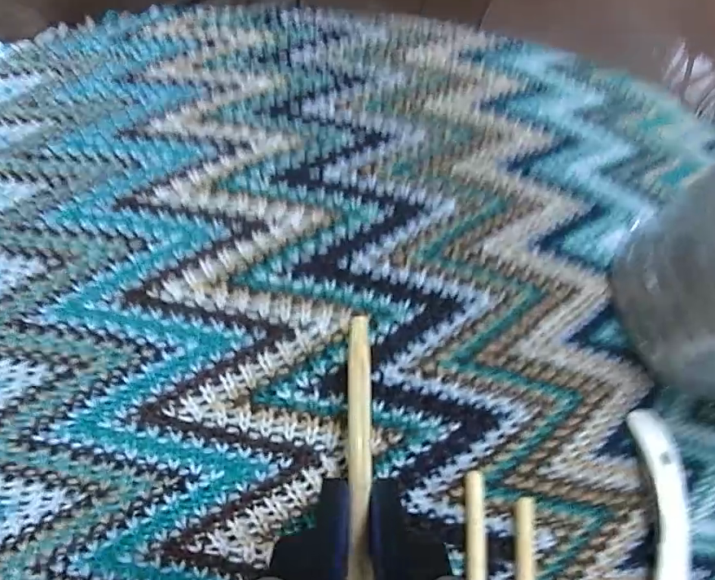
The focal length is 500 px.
Input: Which is closer to where the photo was taken from, the spot at pixel <573, 569> or the spot at pixel <626, 105>?
Output: the spot at pixel <573, 569>
Input: Estimate depth: the chopstick at <360, 398>. No need to be exact.
Output: 140 mm
Input: Please tell me the depth of the spot at pixel <206, 142> as seen from the camera. No need to be exact.
Output: 184 mm
